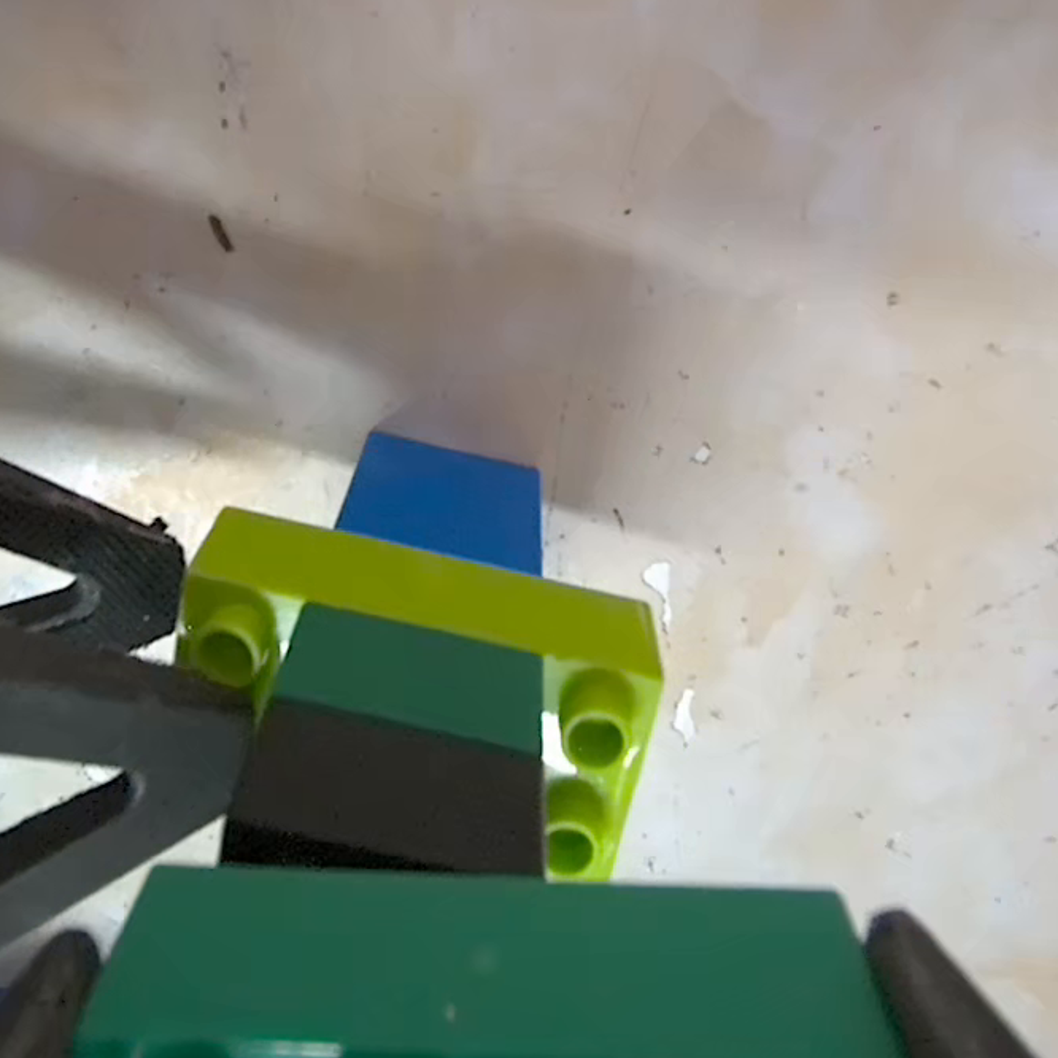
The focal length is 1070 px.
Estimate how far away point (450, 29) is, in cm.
17.3
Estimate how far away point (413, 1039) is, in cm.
8.0
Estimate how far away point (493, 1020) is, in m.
0.08
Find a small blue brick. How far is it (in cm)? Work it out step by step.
Location: (436, 501)
Opposite edges: (351, 479), (542, 524)
Span in pixels = sqrt((542 - 351)**2 + (524 - 479)**2) = 196 px
True span ~ 3.2 cm
Distance = focal length * true span / span in pixels = 1070 * 3.2 / 196 = 17.5 cm
